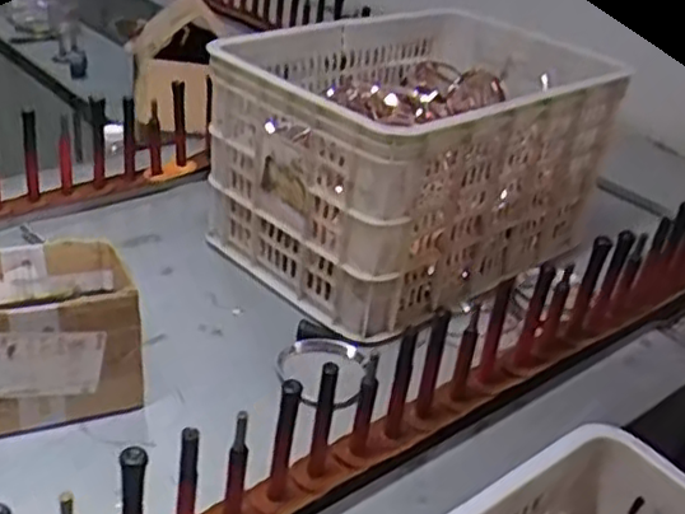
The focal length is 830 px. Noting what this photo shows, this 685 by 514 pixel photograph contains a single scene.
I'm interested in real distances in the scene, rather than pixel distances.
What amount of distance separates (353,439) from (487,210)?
391mm

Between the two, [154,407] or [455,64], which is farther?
[455,64]

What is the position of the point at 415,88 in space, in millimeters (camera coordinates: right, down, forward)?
(114, -263, 1305)

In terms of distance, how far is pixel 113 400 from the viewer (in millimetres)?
849

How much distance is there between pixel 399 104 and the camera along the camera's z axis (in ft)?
4.077

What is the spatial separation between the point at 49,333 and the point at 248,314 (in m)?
0.283

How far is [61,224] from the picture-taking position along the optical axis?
1.138 meters

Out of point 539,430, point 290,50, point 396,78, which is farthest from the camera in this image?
point 396,78

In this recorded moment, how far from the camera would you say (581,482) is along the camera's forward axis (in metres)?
0.753

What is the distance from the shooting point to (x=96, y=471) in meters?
0.778

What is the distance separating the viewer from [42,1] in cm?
229.7

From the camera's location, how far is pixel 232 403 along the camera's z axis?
877mm

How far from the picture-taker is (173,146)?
1337 mm

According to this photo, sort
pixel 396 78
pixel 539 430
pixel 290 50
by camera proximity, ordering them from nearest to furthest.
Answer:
1. pixel 539 430
2. pixel 290 50
3. pixel 396 78

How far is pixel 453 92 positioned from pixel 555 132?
12.29 inches

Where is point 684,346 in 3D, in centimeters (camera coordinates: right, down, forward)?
(41.2, 10.8, 100.9)

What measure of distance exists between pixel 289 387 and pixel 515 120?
1.606 feet

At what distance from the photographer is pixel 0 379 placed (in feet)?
2.563

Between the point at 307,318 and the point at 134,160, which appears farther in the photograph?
the point at 134,160

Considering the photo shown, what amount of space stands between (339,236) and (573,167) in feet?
1.264

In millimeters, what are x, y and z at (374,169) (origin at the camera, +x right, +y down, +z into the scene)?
(35, -95, 907)

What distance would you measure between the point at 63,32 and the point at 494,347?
1.810 meters

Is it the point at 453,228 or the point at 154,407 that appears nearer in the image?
the point at 154,407
